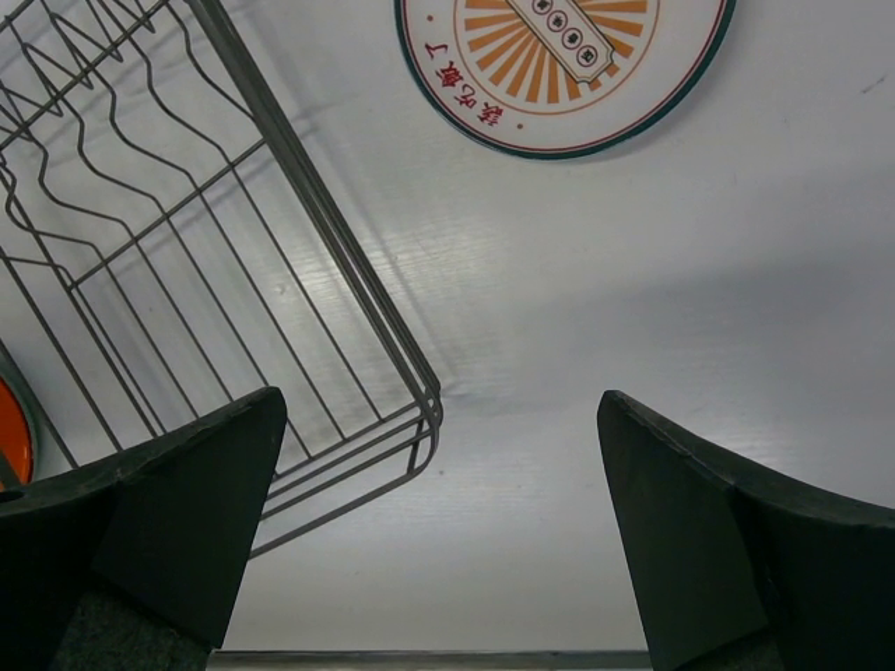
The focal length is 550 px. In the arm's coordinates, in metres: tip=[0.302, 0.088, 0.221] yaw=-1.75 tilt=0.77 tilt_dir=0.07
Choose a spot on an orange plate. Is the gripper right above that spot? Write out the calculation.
Orange plate: pixel (17, 446)
Where the gripper would land: (529, 322)
Error right in the picture ≈ -0.397 m
Error up in the picture ≈ -0.105 m
Picture right, in the arm's axes = (cos(yaw), sin(yaw)) = (cos(-1.75), sin(-1.75)) = (-0.178, -0.984)
Picture up, in the arm's axes = (-sin(yaw), cos(yaw)) = (0.984, -0.178)
Move = error right * picture right + error up * picture up = -0.397 * (-0.178, -0.984) + (-0.105) * (0.984, -0.178) = (-0.033, 0.409) m
Target = tip + move = (0.302, 0.088) + (-0.033, 0.409) = (0.269, 0.497) m
Distance to move = sqrt((-0.033)^2 + 0.409^2) = 0.410 m
Lined up (within 0.02 m)? 0.410 >= 0.02, so no
